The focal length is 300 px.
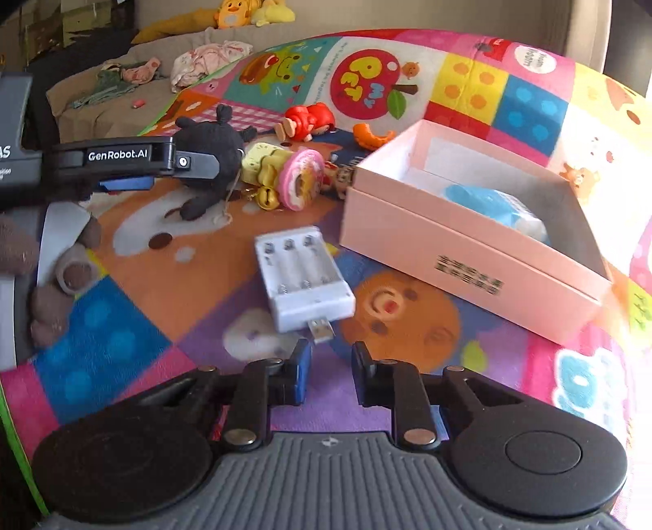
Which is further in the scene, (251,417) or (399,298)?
(399,298)

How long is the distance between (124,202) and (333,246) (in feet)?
0.77

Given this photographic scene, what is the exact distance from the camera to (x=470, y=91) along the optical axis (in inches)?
13.51

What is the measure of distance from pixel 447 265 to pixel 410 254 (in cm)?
2.7

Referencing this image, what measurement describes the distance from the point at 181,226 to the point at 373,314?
0.18 m

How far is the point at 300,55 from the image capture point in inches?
17.64

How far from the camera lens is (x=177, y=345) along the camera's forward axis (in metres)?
0.16

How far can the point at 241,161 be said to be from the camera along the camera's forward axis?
274 millimetres

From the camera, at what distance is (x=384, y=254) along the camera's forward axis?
8.66 inches

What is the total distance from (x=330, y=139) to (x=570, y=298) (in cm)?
36.0

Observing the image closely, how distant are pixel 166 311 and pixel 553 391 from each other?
266 mm

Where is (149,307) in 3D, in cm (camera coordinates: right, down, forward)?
(-12.3, 2.2, 18.0)

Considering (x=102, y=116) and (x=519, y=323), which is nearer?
(x=519, y=323)

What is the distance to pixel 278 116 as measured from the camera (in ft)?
1.54

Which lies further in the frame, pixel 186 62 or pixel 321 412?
pixel 186 62

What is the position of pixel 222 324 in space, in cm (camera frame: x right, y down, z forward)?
(-6.6, 3.1, 17.7)

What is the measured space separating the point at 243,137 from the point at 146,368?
234mm

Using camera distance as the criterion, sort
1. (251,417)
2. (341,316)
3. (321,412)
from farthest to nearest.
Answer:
(341,316)
(321,412)
(251,417)

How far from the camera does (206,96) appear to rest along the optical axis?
0.52 meters

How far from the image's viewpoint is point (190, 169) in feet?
0.57

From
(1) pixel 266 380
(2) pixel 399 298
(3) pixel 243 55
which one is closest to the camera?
(1) pixel 266 380

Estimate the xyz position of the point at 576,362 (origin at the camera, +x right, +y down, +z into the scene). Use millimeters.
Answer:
(188, 67, 167)

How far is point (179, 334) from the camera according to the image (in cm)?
16.8
